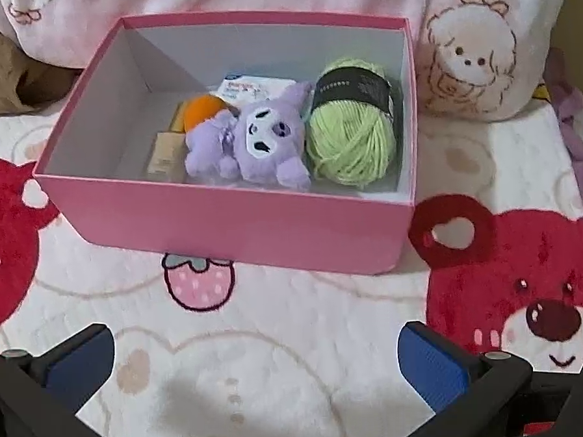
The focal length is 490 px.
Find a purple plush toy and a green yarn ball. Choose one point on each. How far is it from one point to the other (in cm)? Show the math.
Purple plush toy: at (257, 147), depth ≈ 37.9 cm
Green yarn ball: at (351, 143), depth ≈ 37.9 cm
Gap in the image plane ≈ 7.5 cm
Depth gap = 37.9 − 37.9 = 0.0 cm
Distance = √(gap in the image plane² + depth gap²) = √(7.5² + 0.0²) = 7.5 cm
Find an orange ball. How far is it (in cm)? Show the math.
Location: (207, 105)
Opposite edges: (183, 119), (219, 98)
Span in pixels = √((219 − 183)² + (119 − 98)²) = 42 px
Real span ≈ 3.8 cm
Depth = focal length × real span / span in pixels = 490 × 3.8 / 42 = 44.3 cm
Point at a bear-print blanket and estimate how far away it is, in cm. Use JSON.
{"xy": [235, 363], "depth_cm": 35.0}
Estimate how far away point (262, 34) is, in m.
0.428
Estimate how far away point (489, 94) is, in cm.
42.2
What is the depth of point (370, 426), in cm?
31.0
